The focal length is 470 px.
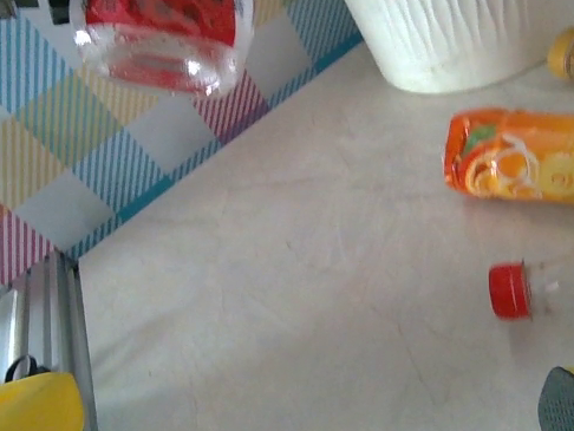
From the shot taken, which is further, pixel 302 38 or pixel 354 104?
pixel 302 38

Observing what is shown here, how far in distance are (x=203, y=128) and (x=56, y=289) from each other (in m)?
0.277

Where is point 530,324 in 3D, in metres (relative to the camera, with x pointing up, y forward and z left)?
(-0.063, 0.262, -0.141)

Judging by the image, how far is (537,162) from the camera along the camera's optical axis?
273mm

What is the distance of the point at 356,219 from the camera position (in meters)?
0.391

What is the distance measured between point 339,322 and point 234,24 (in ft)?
0.716

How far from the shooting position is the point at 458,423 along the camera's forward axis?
24.5 centimetres

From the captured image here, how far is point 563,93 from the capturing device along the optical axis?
37.1 cm

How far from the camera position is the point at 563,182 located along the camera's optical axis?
26.7 cm

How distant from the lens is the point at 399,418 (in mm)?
263

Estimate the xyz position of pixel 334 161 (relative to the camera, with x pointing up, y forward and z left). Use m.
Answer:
(0.054, 0.461, -0.048)

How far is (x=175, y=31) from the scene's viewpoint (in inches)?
6.86

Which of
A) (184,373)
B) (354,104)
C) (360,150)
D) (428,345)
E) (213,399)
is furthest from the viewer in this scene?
(354,104)

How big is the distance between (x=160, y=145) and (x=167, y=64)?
450mm

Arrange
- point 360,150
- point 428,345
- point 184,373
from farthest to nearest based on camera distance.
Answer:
point 360,150, point 184,373, point 428,345

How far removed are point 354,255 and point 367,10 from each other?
0.750ft

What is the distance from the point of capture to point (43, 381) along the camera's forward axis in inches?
3.35

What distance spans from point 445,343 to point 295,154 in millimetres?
281

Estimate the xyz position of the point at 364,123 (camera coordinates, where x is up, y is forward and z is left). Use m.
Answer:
(0.096, 0.482, -0.081)

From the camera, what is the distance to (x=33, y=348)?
1.624ft

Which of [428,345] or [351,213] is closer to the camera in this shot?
[428,345]

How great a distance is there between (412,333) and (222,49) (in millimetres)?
208

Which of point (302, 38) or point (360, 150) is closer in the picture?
point (360, 150)
